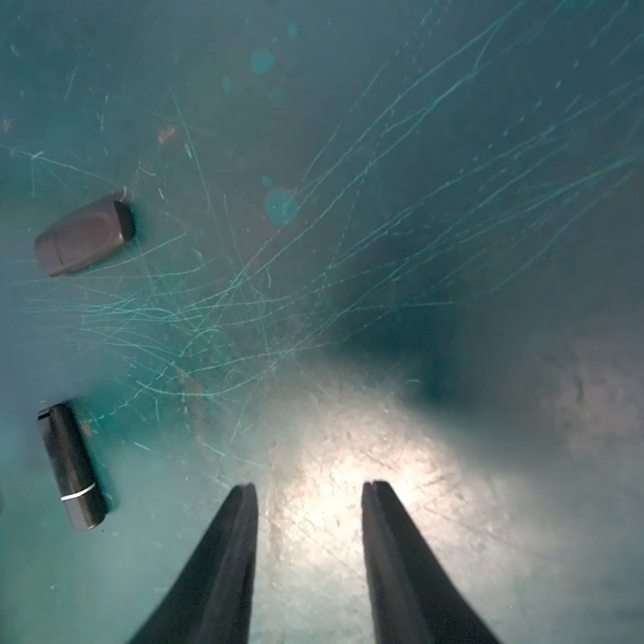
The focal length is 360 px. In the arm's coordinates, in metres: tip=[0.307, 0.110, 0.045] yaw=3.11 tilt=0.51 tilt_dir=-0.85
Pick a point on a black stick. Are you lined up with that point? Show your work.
Black stick: pixel (72, 468)
Spot straight below the gripper: (340, 448)
Offset right in the picture: about -0.130 m
Offset up in the picture: about -0.029 m
Picture right, in the arm's axes = (cos(yaw), sin(yaw)) = (cos(3.11), sin(3.11)) = (-1.000, 0.032)
Picture up, in the arm's axes = (-sin(yaw), cos(yaw)) = (-0.032, -1.000)
Move = offset right * picture right + offset up * picture up = -0.130 * (-1.000, 0.032) + (-0.029) * (-0.032, -1.000) = (0.131, 0.025) m
Goal = tip + move = (0.307, 0.110) + (0.131, 0.025) = (0.438, 0.135) m
Length of the move = sqrt(0.131^2 + 0.025^2) = 0.133 m
Lined up (within 0.02 m)? 0.133 >= 0.02, so no
